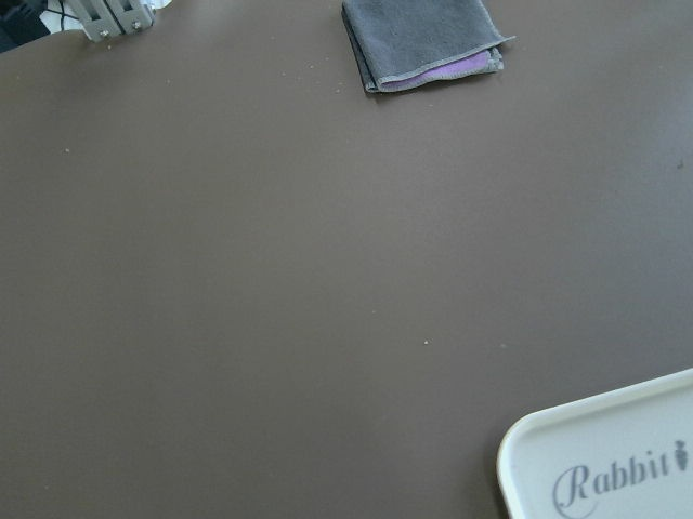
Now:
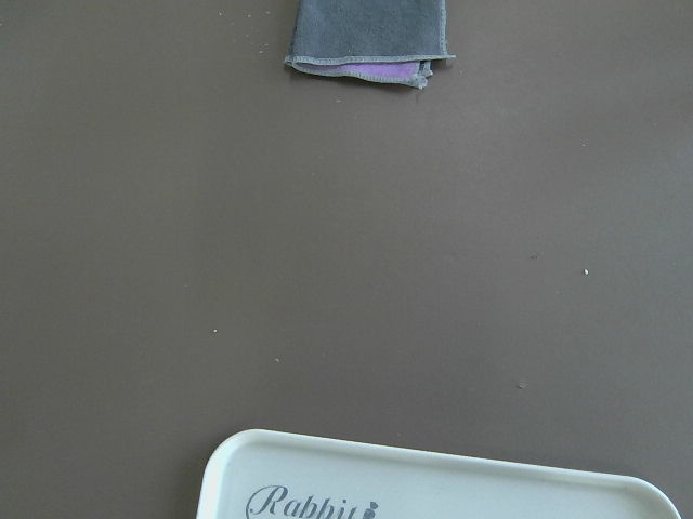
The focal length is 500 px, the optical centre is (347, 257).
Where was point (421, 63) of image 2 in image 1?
[489, 50]
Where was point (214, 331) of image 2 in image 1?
[424, 343]
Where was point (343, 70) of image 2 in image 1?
[425, 78]
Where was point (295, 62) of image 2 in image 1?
[380, 84]
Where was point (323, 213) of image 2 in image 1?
[470, 199]
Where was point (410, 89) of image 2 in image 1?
[490, 74]
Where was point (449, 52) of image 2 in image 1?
[506, 36]
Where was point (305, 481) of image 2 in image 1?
[598, 450]
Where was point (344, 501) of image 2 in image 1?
[649, 452]
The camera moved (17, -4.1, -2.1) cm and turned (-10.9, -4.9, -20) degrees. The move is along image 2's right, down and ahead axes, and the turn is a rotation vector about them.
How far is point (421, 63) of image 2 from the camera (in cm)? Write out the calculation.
In image 1: (489, 50)
Lens distortion: small
With the camera's turn undone = (489, 50) rotated by (10.9, 4.9, 20) degrees = (641, 0)
Disparity in x = 641 - 421 = 220 px
Pixels from centre = 641 - 347 = 294 px
Depth = (focal length * move right - pixels from centre * move ahead) / disparity = (500 * 17 - 294 * (-2.1)) / 220 = (8500 - (-617.4)) / 220 = 9117.4 / 220 = 41.4 cm
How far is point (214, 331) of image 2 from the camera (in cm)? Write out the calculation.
In image 1: (424, 343)
Lens distortion: small
With the camera's turn undone = (424, 343) rotated by (10.9, 4.9, 20) degrees = (448, 278)
Disparity in x = 448 - 214 = 234 px
Pixels from centre = 448 - 347 = 101 px
Depth = (focal length * move right - pixels from centre * move ahead) / disparity = (500 * 17 - 101 * (-2.1)) / 234 = (8500 - (-212.1)) / 234 = 8712.1 / 234 = 37.2 cm
